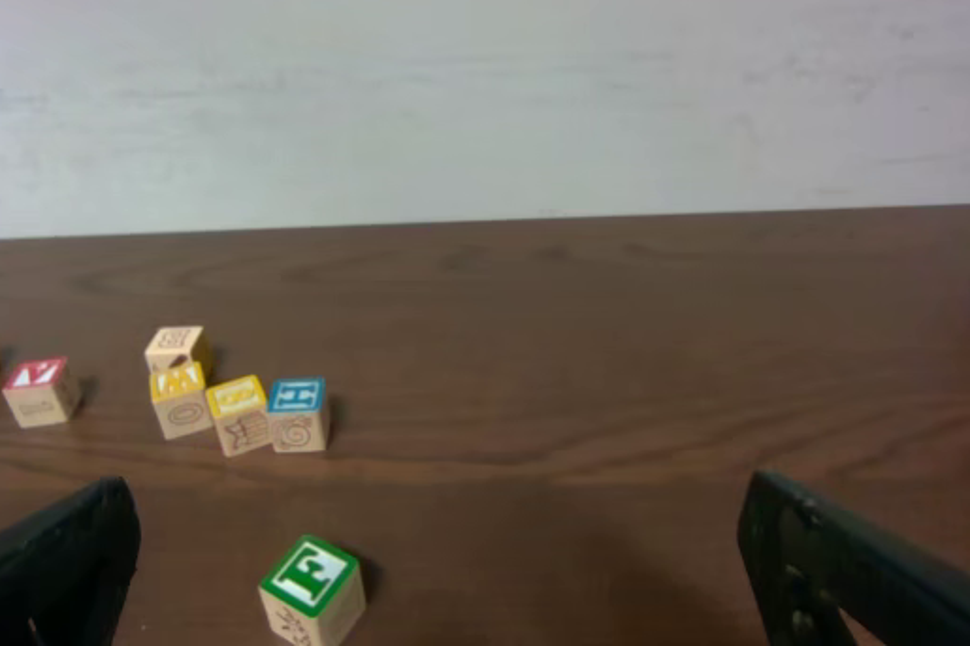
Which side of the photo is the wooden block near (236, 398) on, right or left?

left

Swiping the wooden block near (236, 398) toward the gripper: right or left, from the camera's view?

right

